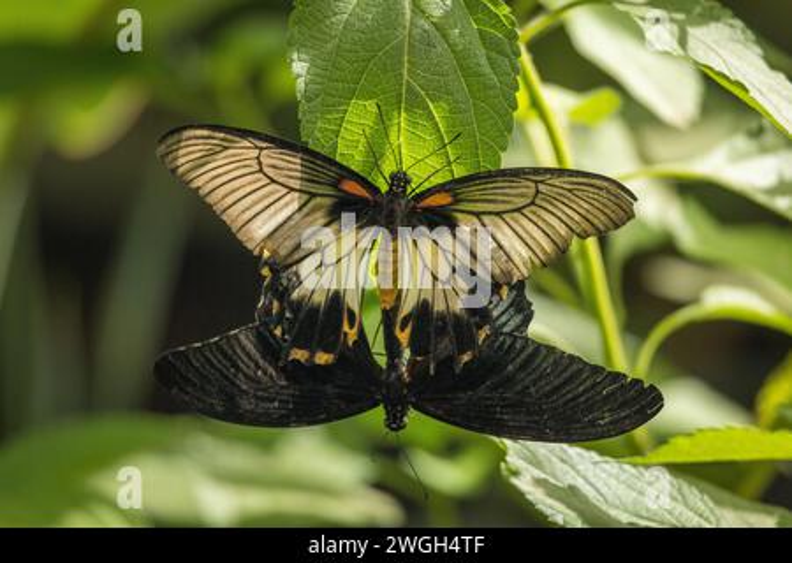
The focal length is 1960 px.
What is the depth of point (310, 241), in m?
0.440
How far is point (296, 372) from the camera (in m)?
0.446
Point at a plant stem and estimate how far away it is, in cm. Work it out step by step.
Position in the image: (586, 248)
Edge pixels: (523, 44), (643, 453)
Size in the image = √((643 − 523)² + (453 − 44)²) = 426 px
Actual size ≈ 11.4 cm
Depth = focal length × actual size ÷ size in the image = 1960 × 11.4 ÷ 426 = 52.5 cm
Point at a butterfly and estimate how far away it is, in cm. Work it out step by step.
Position in the image: (444, 391)
Edge pixels: (155, 370), (659, 394)
Size in the image = √((659 − 155)² + (394 − 370)²) = 505 px
Actual size ≈ 11.4 cm
Depth = focal length × actual size ÷ size in the image = 1960 × 11.4 ÷ 505 = 44.2 cm
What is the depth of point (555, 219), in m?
0.436
